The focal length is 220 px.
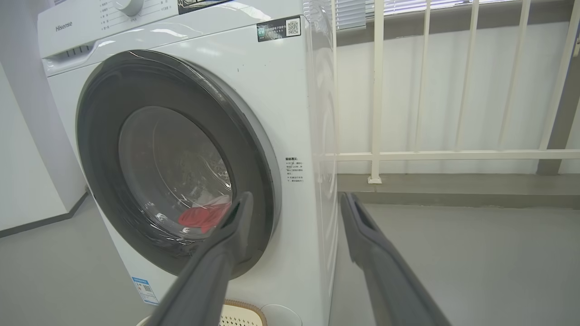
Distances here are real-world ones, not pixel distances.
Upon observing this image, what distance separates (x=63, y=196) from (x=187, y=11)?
1875 mm

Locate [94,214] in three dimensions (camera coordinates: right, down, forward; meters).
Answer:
(-1.388, 0.245, 1.563)

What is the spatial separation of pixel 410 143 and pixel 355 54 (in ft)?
1.907

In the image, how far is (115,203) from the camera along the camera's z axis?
1.742 ft

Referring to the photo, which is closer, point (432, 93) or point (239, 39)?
point (239, 39)

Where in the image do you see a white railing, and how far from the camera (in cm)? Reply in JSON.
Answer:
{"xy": [453, 155], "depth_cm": 115.3}

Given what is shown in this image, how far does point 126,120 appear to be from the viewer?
0.441 metres

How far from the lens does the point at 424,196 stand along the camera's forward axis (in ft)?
3.702

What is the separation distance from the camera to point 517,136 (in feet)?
3.665

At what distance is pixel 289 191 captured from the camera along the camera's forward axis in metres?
0.407

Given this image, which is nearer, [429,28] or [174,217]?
[174,217]

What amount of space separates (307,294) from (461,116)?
1.212 metres

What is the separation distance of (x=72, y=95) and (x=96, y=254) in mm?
963

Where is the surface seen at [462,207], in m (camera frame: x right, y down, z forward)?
(0.849, 0.129, 1.066)

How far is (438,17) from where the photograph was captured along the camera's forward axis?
1.031 metres

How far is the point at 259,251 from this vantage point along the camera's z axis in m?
0.416

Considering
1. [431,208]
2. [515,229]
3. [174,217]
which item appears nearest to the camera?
[174,217]

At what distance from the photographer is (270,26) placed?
0.313 metres
